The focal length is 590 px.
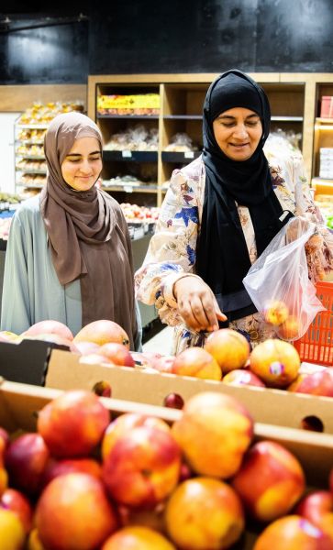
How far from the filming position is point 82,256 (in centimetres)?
251

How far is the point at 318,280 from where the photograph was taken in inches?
81.5

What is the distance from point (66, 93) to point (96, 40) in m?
1.56

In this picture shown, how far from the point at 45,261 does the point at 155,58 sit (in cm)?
487

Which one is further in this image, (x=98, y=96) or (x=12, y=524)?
(x=98, y=96)

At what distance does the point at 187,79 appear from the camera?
6473 mm

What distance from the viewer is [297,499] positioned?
826mm

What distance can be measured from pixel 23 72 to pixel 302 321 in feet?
26.1

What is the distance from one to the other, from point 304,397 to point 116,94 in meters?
6.78

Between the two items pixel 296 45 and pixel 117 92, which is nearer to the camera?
pixel 296 45

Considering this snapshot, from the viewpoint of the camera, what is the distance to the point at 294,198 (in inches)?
82.2

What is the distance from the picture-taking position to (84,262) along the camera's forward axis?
2498 millimetres

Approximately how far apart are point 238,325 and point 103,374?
0.97 m

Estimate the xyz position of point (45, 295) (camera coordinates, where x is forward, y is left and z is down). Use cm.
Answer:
(240, 49, 8)

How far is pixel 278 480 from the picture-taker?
2.64 ft

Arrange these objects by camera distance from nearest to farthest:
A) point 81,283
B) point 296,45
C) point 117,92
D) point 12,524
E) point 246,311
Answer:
point 12,524
point 246,311
point 81,283
point 296,45
point 117,92

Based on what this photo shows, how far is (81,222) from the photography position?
2562 millimetres

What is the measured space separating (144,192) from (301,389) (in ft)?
21.1

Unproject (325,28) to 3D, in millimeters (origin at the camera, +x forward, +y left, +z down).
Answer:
(5887, -1588, -2464)

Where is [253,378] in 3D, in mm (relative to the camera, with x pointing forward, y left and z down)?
(1152, -171, 202)

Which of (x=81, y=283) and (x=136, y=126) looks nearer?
(x=81, y=283)

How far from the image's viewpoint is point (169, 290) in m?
1.63

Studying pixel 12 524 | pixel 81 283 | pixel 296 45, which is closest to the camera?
pixel 12 524
